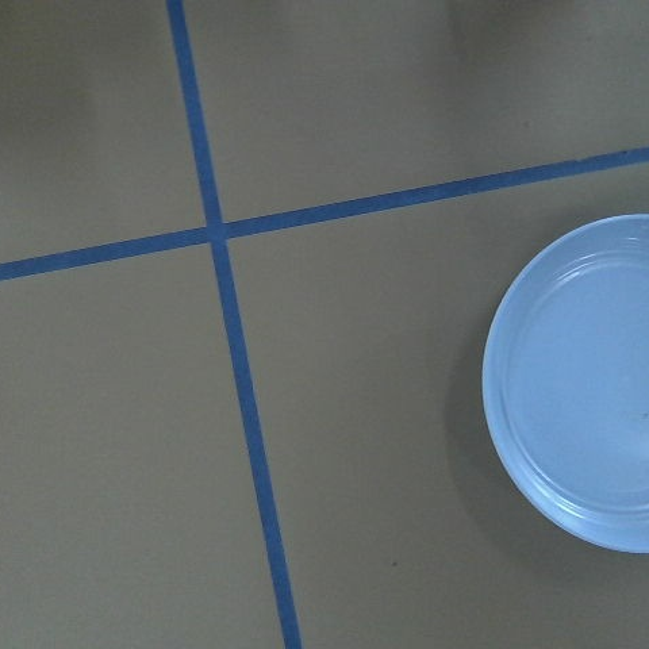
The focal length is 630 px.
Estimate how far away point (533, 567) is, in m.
0.39
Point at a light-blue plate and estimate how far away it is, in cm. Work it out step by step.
Pixel: (626, 354)
Opposite edges: (626, 215), (626, 550)
Size in the image = 550 − 215 = 335 px
Physical size ≈ 20.4 cm
Depth = focal length × physical size / size in the image = 630 × 20.4 / 335 = 38.4 cm
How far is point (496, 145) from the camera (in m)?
0.41
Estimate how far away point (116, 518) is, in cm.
36.0
